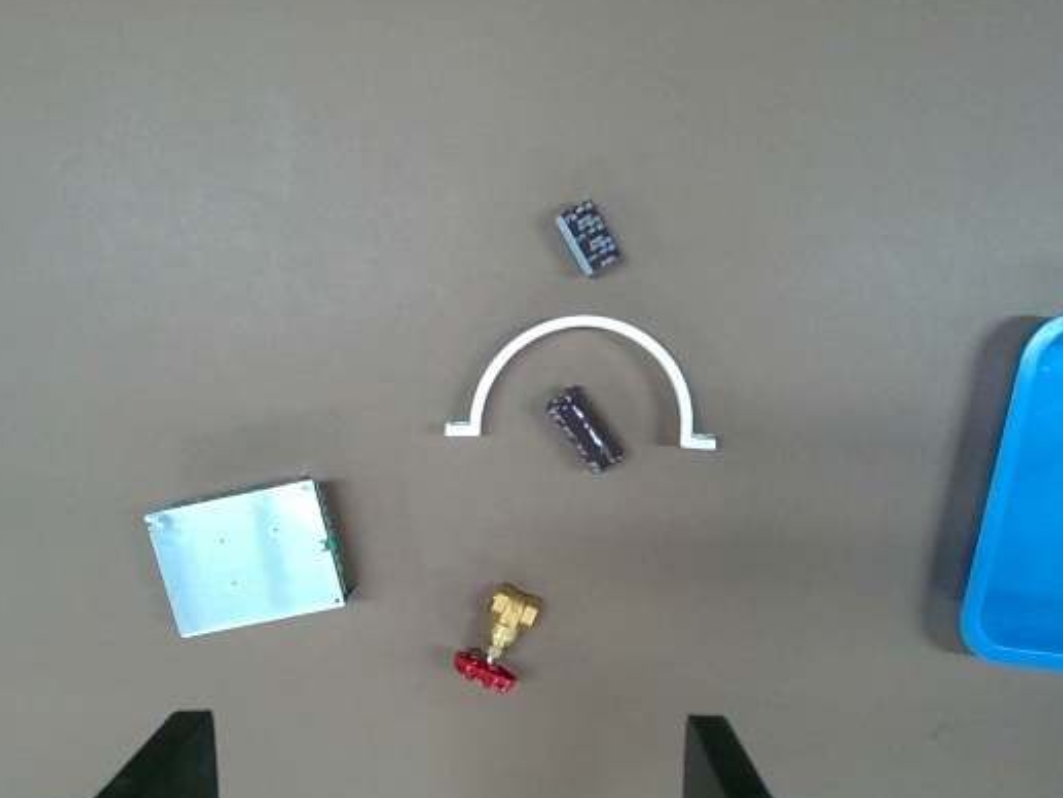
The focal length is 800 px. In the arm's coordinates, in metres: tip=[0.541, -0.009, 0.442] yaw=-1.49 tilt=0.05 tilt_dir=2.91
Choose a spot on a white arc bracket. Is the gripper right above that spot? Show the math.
White arc bracket: pixel (459, 428)
Spot straight below the gripper: (495, 459)
Gap right in the picture ≈ -0.025 m
Gap up in the picture ≈ 0.027 m
Picture right, in the arm's axes = (cos(yaw), sin(yaw)) = (cos(-1.49), sin(-1.49)) = (0.081, -0.997)
Picture up, in the arm's axes = (-sin(yaw), cos(yaw)) = (0.997, 0.081)
Move = gap right × picture right + gap up × picture up = -0.025 × (0.081, -0.997) + 0.027 × (0.997, 0.081) = (0.025, 0.027) m
Target = tip + move = (0.541, -0.009) + (0.025, 0.027) = (0.566, 0.018) m
Distance to move = √(0.025² + 0.027²) = 0.037 m
Lined up (within 0.02 m)? 0.037 ≥ 0.02, so no
